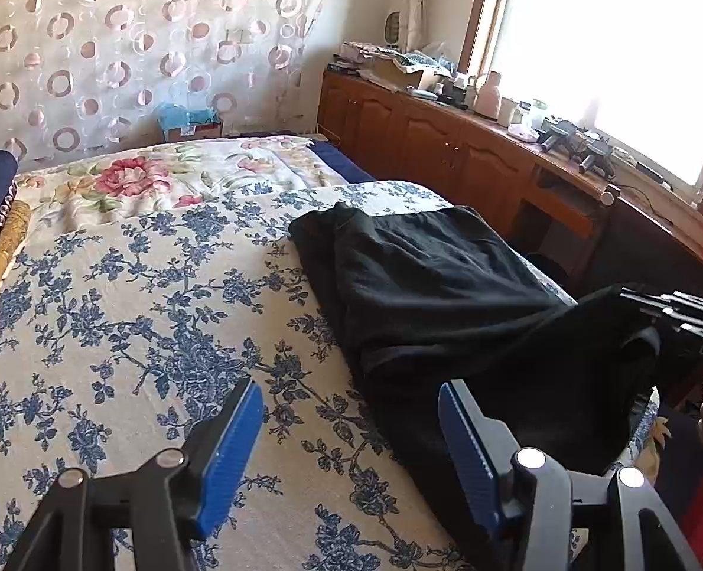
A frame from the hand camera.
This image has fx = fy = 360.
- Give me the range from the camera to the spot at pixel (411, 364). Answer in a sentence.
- Looking through the camera, the spot at pixel (411, 364) is about 22.3 centimetres away.
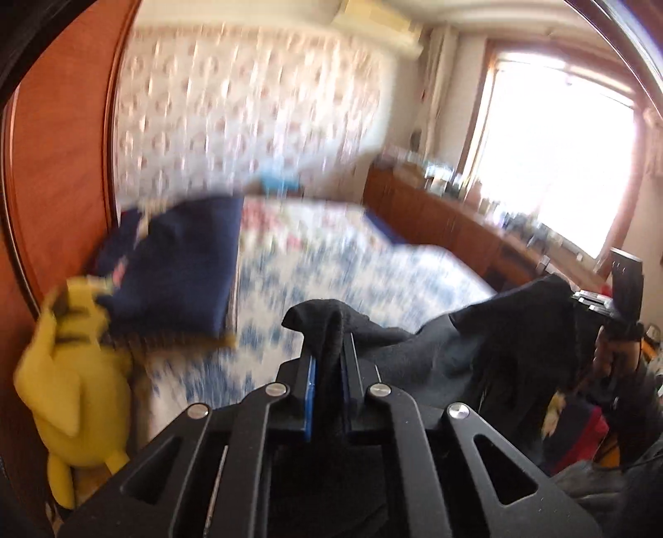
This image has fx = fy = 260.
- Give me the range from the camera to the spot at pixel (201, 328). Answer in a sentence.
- Looking through the camera, the spot at pixel (201, 328) is about 24.5 centimetres away.
